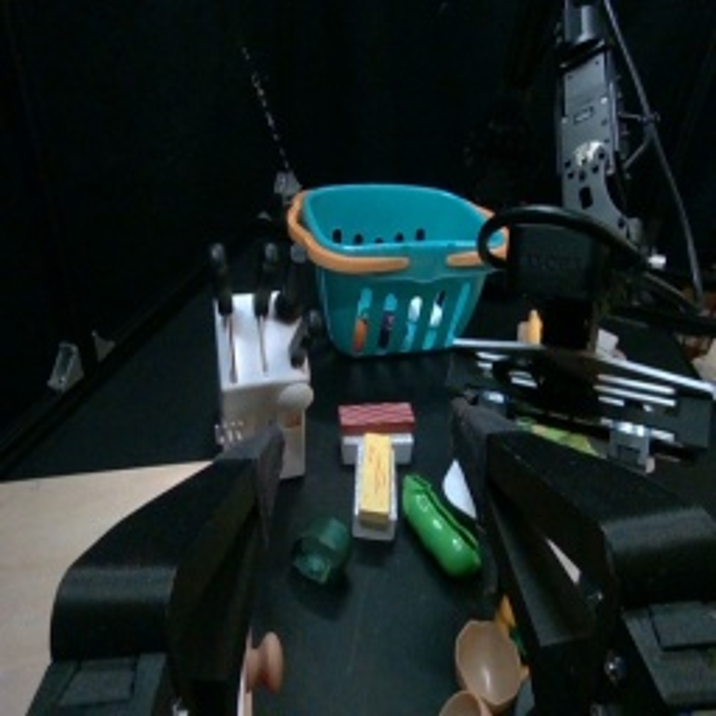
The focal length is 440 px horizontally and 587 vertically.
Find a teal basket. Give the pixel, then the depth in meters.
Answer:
[392,267], 0.465 meters

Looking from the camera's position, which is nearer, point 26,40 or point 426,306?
point 26,40

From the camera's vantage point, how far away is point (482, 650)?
284mm

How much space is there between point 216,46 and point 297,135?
0.252 meters

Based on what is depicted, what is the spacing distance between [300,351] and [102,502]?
189 millimetres

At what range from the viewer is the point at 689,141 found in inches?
30.76

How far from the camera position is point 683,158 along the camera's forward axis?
795 mm

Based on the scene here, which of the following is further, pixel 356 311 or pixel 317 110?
pixel 317 110

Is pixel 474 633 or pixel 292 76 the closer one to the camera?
pixel 474 633

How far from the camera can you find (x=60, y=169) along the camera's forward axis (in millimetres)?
416

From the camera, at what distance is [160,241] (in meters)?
0.567

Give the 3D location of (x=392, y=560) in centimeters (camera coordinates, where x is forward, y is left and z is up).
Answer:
(34.5, -2.6, -11.8)

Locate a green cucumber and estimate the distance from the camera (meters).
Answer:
(440, 527), 0.342 meters

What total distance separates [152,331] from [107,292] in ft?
0.191

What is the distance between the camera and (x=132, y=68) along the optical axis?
0.488 meters

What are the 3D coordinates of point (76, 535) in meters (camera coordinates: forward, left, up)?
(0.330, 0.214, -0.099)

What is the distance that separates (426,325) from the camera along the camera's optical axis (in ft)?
1.727

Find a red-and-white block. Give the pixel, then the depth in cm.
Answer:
(376,420), 40.9 cm

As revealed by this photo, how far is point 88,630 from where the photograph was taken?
0.068m

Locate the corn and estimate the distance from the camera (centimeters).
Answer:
(376, 482), 36.2 centimeters

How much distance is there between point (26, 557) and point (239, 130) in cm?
57.5
